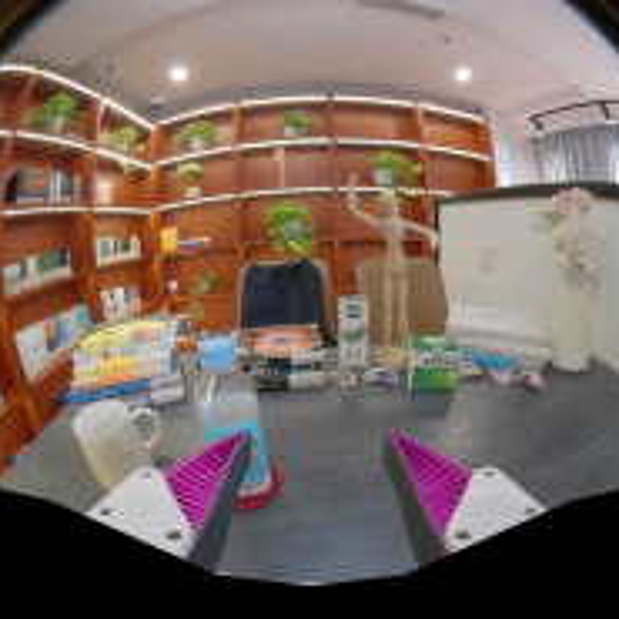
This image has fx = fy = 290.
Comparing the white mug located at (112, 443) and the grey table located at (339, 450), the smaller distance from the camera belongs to the white mug.
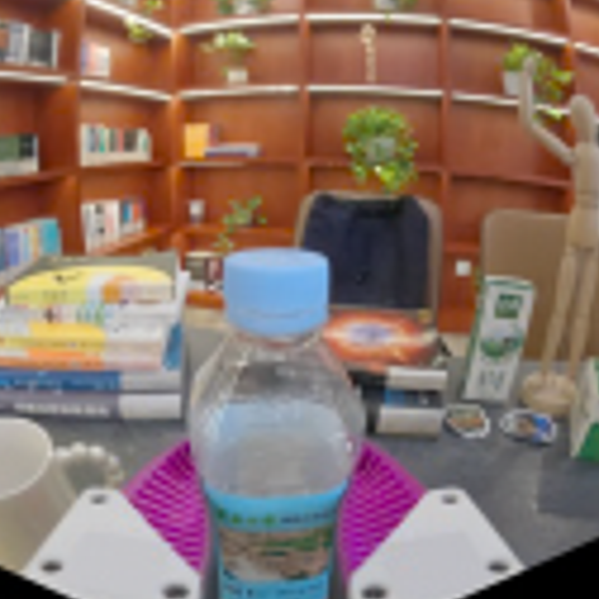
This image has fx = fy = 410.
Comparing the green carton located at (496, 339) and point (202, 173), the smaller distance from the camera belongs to the green carton located at (496, 339).
